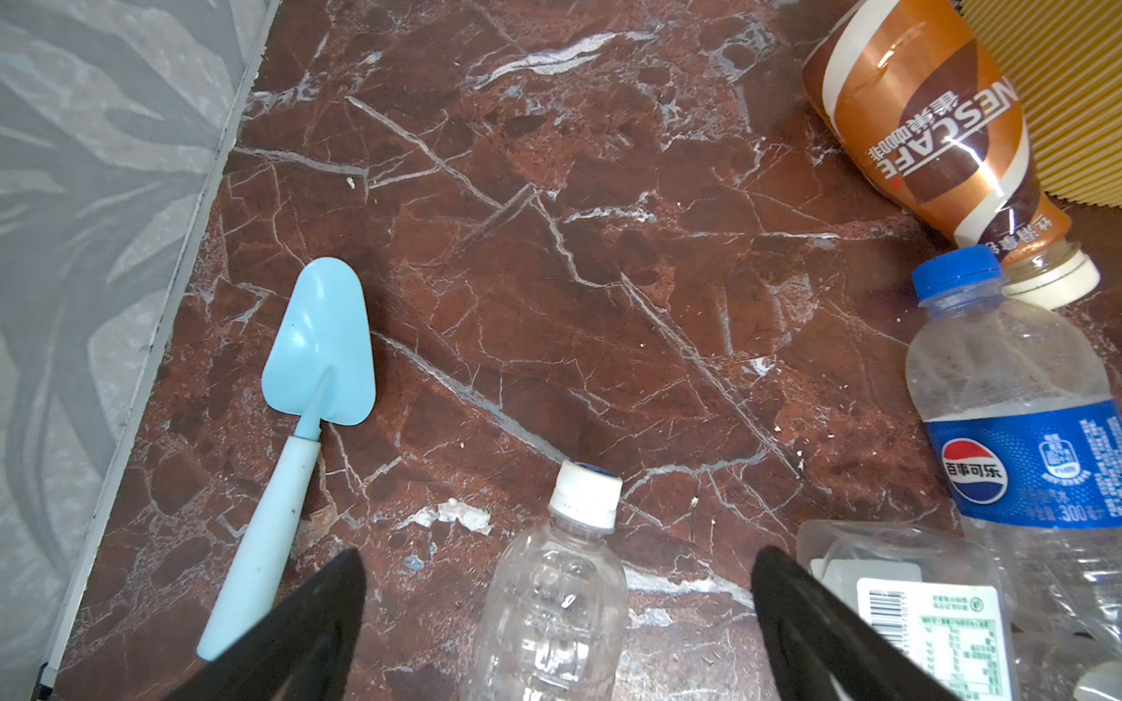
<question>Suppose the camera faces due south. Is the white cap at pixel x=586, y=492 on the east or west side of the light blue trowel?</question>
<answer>west</answer>
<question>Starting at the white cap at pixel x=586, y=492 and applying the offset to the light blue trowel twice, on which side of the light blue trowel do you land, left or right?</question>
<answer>left</answer>
